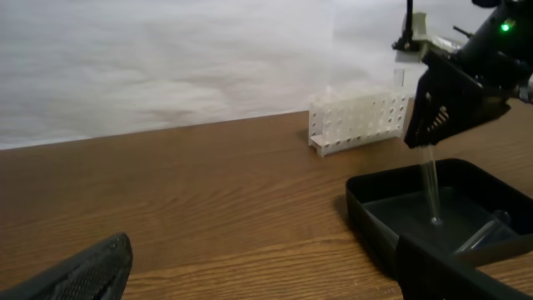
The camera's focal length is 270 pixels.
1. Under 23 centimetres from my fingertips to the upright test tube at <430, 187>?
No
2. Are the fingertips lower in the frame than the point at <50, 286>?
No
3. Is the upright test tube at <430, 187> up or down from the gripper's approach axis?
Down
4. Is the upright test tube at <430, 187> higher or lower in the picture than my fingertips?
Higher
